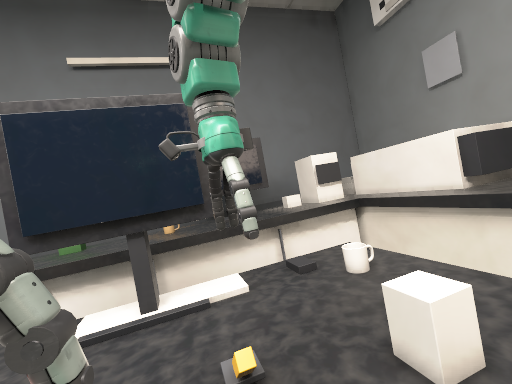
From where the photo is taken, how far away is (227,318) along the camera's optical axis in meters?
0.677

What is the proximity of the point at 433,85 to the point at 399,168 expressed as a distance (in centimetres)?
89.3

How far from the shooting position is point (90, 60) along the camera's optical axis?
6.588 ft

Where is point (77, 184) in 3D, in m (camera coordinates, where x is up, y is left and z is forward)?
(0.021, 0.501, 0.692)

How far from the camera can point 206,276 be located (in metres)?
1.471

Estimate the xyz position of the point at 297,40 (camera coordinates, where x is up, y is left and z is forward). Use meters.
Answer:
(1.644, -0.450, 2.672)

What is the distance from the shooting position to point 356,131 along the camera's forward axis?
283.2 cm

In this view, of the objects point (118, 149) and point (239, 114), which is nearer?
point (118, 149)

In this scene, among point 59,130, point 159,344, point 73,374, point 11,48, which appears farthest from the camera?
point 11,48

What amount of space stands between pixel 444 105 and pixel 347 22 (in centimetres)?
148.0

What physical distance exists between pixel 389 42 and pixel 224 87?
2607 millimetres

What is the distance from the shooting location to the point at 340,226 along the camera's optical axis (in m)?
1.765

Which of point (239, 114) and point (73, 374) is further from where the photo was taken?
point (239, 114)

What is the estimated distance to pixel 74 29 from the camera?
2.046 meters

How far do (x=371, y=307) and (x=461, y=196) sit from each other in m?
0.847

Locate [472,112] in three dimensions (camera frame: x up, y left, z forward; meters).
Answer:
(0.562, -1.531, 1.741)

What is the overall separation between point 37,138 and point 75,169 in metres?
0.121

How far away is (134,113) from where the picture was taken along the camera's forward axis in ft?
2.442

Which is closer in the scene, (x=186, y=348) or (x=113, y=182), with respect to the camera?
(x=186, y=348)

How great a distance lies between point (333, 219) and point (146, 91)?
1925 millimetres

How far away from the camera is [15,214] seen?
66.1cm

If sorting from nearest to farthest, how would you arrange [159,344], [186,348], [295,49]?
[186,348], [159,344], [295,49]

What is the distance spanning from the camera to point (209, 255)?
148.2cm
